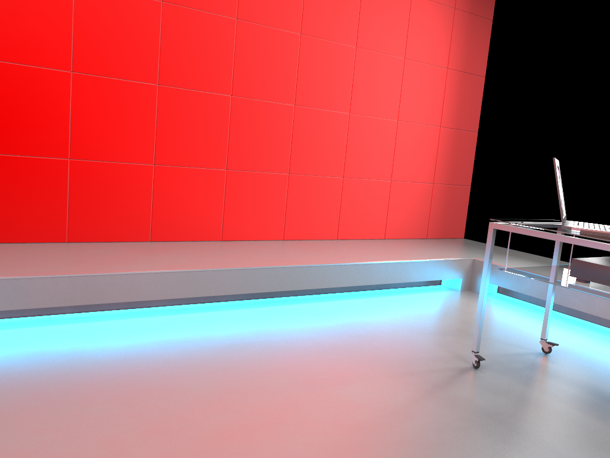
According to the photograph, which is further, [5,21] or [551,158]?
[551,158]

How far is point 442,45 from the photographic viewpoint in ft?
14.8

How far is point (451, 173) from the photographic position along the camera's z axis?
15.8ft

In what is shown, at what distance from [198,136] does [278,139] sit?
609 millimetres

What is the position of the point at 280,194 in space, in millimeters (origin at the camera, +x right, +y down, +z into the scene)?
(-183, -253, 3904)

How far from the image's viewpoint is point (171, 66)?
3.34 meters

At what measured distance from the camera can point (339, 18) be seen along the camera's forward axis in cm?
392

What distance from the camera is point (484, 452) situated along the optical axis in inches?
67.1

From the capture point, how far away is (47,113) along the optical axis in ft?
9.88

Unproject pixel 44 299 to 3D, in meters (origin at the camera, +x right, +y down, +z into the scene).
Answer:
(-1.19, 0.32, 2.42)

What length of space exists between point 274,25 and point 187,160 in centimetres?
112

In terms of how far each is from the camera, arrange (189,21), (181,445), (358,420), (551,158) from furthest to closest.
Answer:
(551,158)
(189,21)
(358,420)
(181,445)

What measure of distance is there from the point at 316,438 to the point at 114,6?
2.69 metres

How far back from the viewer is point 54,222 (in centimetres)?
312

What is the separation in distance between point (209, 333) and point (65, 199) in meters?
1.31

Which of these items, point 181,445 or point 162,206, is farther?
point 162,206

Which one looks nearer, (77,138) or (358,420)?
(358,420)

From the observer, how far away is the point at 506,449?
1739mm

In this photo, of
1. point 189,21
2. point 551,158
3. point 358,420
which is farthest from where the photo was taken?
point 551,158

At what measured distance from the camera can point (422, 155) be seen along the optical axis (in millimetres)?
4587

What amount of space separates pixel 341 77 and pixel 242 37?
85 centimetres

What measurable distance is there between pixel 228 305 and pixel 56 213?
1158mm

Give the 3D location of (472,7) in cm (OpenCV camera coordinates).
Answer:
(147, -194, 462)
